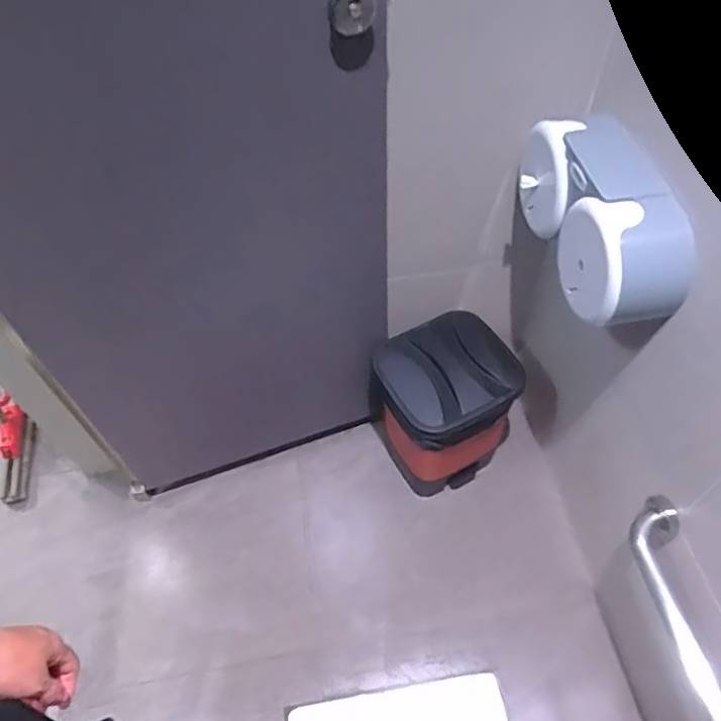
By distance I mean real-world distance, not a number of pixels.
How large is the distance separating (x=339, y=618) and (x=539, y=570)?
43.9 cm

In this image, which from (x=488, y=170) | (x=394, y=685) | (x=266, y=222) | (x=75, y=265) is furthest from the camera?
(x=488, y=170)

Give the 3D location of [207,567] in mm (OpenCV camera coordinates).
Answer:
(-343, 463, 1327)

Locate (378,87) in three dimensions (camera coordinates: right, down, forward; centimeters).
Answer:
(2.6, -40.9, 88.7)

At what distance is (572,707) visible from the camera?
44.18 inches

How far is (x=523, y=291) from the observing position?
1.345m

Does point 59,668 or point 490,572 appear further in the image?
point 490,572

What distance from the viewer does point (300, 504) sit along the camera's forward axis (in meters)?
1.387

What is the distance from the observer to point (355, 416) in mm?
1464

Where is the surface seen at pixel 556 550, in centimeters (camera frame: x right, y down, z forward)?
(42.5, 41.2, 128.2)

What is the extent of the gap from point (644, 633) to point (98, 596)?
121.2 centimetres

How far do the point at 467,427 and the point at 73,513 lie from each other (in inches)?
42.14

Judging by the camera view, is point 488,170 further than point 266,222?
Yes

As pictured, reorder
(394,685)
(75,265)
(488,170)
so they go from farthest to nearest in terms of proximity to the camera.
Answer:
1. (488,170)
2. (394,685)
3. (75,265)

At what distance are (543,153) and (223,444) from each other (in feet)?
3.041

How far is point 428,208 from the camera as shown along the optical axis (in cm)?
152.9

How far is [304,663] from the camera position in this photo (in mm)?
1195

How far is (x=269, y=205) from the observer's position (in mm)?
988

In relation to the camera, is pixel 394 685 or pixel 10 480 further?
pixel 10 480

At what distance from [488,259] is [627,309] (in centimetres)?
49.4

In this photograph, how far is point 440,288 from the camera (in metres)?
1.315

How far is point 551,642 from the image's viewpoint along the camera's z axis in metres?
1.179

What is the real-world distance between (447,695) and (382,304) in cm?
80.2
